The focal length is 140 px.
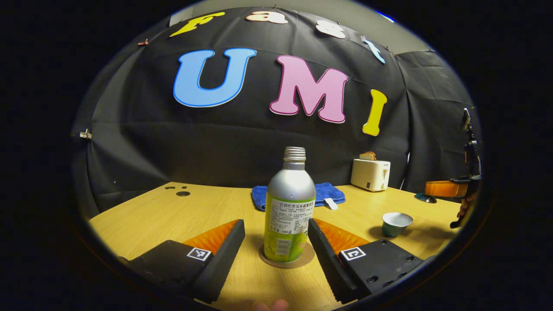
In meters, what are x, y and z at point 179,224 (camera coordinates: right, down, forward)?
(-0.237, 0.180, 0.232)

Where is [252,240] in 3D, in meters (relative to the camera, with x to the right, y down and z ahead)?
(-0.053, 0.186, 0.232)

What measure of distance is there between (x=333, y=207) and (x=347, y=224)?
0.358 feet

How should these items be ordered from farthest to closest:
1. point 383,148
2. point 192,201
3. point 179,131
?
point 383,148, point 179,131, point 192,201

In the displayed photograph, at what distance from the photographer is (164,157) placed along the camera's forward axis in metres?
0.480

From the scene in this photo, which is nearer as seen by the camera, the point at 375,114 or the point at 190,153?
the point at 190,153

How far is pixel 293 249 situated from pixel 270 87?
0.581 metres

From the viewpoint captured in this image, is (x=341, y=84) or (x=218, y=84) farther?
(x=341, y=84)

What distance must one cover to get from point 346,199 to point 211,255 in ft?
1.684

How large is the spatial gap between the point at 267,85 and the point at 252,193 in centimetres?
48.4

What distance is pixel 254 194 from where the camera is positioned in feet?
1.576

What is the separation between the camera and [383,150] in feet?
2.361

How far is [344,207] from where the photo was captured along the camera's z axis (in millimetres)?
397

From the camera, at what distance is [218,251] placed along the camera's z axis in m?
0.074

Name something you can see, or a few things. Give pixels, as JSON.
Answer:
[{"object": "water bottle", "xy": [288, 211]}]

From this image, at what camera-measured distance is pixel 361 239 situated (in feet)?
0.268

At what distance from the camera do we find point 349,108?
603mm

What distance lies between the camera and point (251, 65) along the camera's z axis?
1.469 feet
